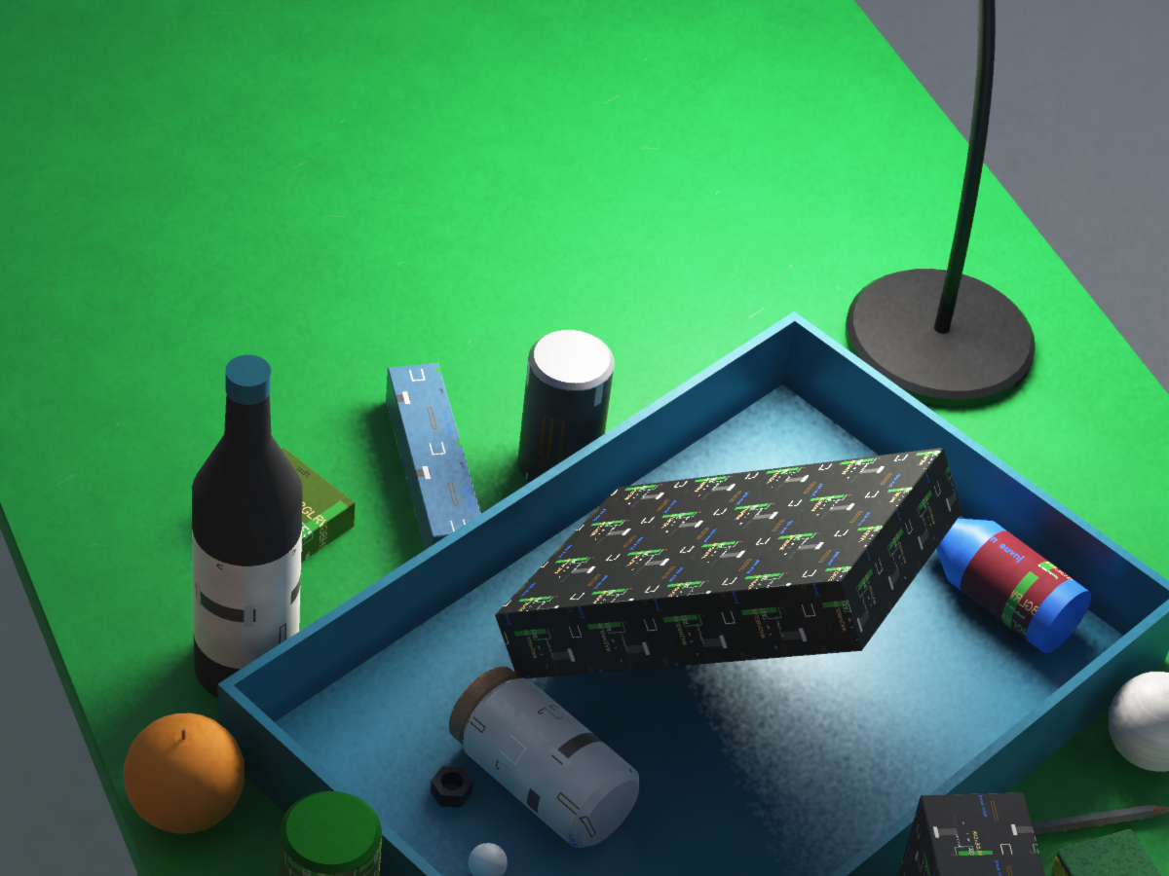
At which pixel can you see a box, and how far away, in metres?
(430, 451), 2.198 metres

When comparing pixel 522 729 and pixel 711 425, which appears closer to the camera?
pixel 522 729

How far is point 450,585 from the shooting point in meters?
2.12

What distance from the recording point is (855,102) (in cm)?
261.5

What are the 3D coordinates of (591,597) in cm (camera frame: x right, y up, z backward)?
(0.5, -11.1, -197.3)

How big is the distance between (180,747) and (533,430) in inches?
16.32

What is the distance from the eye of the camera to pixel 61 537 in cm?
215.3

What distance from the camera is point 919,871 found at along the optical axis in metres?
1.84

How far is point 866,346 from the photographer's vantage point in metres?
2.36

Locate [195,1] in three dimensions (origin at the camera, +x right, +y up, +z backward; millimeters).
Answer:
(-361, 406, -2633)

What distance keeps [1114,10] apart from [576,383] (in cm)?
241.2

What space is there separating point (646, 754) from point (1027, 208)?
208.5 cm

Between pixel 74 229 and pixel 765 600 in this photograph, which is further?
pixel 74 229

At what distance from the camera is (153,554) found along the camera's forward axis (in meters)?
2.15

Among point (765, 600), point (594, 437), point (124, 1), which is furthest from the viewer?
point (124, 1)

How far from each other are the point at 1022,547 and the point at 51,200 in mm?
879

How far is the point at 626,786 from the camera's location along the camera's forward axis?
196.4 cm

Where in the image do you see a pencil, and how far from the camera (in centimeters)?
[1098,819], 203.9 centimeters

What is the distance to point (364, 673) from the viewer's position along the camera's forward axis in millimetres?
2082
